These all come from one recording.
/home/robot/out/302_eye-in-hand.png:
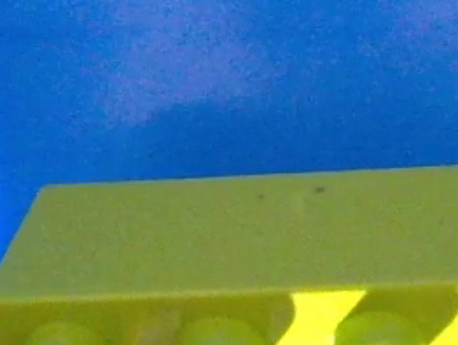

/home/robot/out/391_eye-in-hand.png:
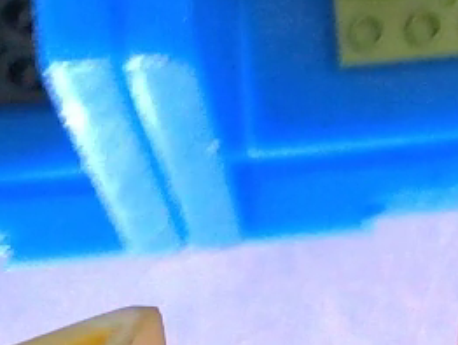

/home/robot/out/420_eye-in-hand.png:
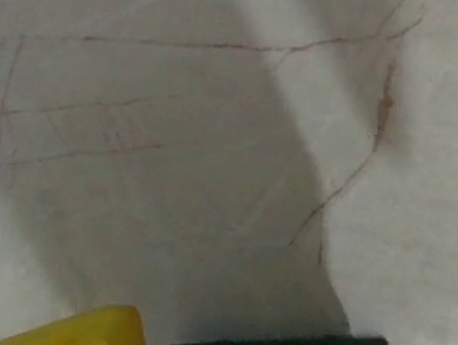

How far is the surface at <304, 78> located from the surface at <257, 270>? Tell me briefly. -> Roughly 2.9 cm.
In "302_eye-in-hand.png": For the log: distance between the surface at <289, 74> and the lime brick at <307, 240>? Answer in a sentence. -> They're about 4.2 cm apart.
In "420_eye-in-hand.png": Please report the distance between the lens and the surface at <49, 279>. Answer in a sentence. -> It's roughly 10.4 cm from the lens.
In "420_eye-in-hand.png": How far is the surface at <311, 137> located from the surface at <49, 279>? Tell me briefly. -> Just about 4.3 cm.
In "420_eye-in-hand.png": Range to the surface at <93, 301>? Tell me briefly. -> Roughly 10.5 cm from the viewpoint.
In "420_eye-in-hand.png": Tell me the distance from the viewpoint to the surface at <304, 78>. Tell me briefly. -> About 9.2 cm from the camera.
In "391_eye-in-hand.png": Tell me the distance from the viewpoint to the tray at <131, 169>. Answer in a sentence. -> The tray at <131, 169> sits about 12.4 cm away.
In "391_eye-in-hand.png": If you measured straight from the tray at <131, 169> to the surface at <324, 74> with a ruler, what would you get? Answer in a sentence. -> It's about 9.5 cm.
